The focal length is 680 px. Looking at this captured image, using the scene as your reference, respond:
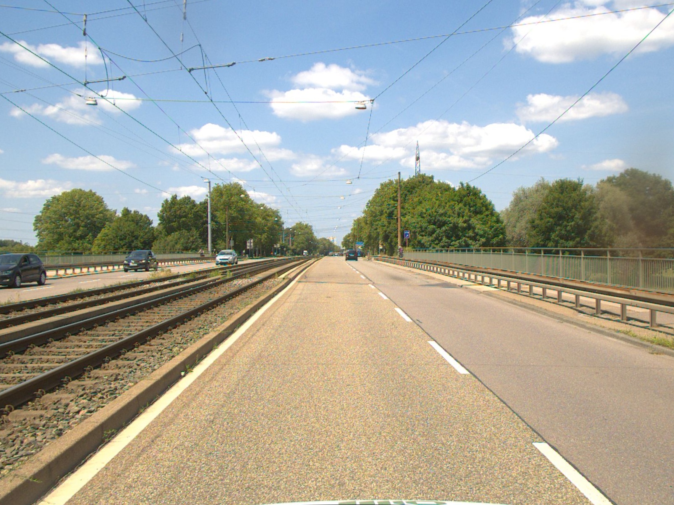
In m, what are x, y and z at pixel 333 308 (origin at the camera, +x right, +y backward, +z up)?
(-0.08, -17.23, -1.35)

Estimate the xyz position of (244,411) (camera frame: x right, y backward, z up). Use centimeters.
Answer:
(-87, -651, -144)

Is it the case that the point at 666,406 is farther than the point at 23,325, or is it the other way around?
the point at 23,325

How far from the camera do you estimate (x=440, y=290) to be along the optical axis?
24.9m

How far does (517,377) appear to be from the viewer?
8.29 metres

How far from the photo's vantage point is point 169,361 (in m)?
8.36

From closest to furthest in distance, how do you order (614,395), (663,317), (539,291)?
1. (614,395)
2. (663,317)
3. (539,291)

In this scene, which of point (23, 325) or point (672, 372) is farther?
point (23, 325)

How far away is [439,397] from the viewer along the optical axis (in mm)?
7039

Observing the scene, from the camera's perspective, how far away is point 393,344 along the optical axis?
11.1 m

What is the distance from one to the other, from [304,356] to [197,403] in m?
3.04

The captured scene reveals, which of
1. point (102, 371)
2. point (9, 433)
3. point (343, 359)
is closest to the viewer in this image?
point (9, 433)

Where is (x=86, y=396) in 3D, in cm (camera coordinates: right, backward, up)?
(-236, -649, -130)

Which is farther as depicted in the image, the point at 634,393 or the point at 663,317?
the point at 663,317

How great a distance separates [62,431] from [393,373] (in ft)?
14.0

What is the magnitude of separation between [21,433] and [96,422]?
1.90 ft

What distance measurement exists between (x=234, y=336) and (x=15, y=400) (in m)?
5.72

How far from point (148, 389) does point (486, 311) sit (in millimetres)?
11779

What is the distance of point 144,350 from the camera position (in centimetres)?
985

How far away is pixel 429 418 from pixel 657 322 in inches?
346

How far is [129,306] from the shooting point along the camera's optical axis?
17.0 m

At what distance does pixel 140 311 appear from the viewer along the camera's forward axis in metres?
15.7

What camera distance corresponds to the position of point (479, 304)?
19.2m
